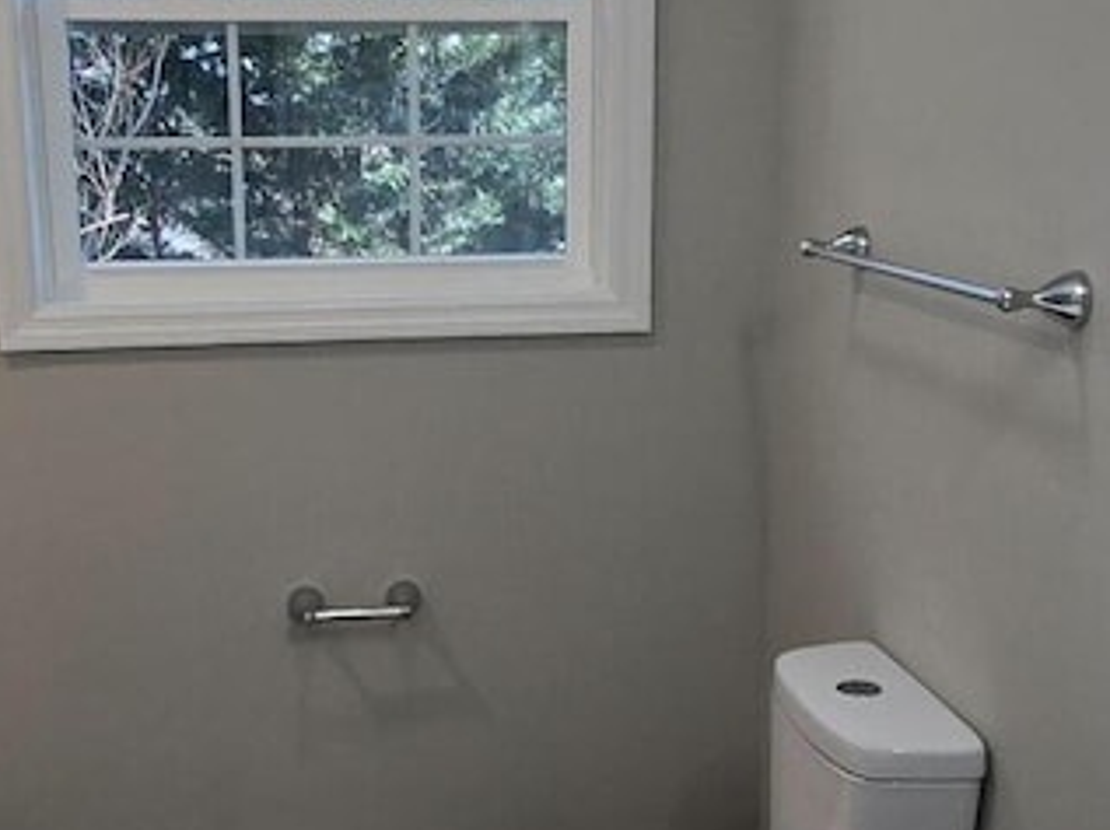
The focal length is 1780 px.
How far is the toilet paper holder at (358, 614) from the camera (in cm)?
271.1
